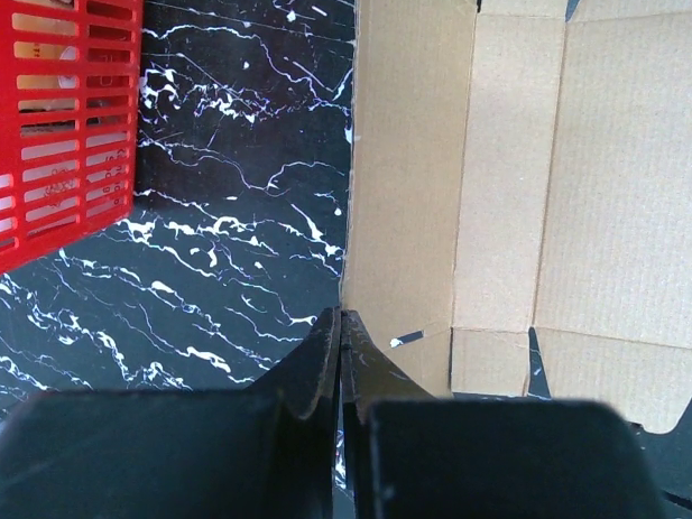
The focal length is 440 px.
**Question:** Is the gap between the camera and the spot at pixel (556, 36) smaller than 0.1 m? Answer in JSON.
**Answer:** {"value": false}

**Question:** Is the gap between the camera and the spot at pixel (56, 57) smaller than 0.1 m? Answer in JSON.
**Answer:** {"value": false}

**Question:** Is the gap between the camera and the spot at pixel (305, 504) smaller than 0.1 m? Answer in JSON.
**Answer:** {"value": true}

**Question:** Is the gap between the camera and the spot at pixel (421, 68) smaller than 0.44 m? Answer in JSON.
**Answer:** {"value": true}

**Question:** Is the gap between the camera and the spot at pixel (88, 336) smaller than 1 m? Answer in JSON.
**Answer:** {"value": true}

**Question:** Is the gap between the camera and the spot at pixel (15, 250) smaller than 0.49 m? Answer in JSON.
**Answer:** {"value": true}

